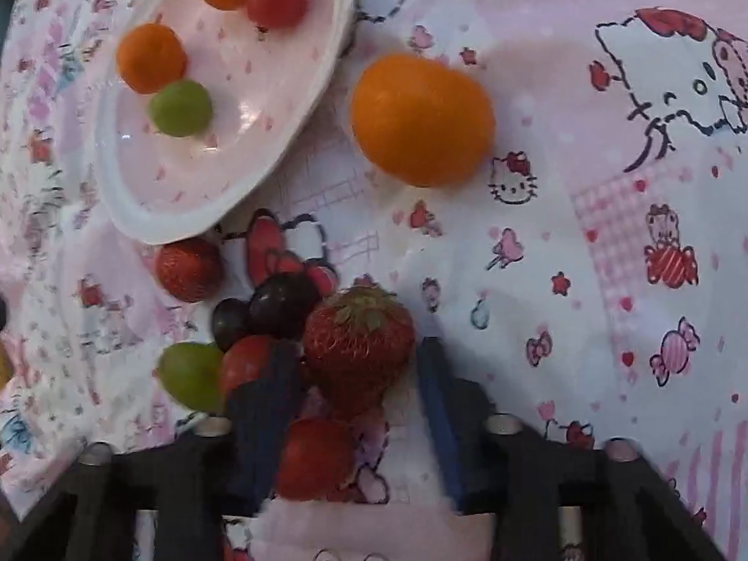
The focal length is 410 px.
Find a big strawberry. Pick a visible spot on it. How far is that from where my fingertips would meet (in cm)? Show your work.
Where the fingertips would meet: at (361, 359), depth ≈ 12.9 cm
Big strawberry: at (358, 346), depth ≈ 11.1 cm
Forward = object depth - fingertip depth = 11.1 - 12.9 = -1.8 cm
Right of the fingertips ≈ -0.1 cm
Down from the fingertips ≈ -0.9 cm
Straight-line distance = √(forward² + right² + down²) = √((-1.8)² + (-0.1)² + (-0.9)²) = 2.0 cm
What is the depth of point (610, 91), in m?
0.095
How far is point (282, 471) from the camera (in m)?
0.124
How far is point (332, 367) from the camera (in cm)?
11.2
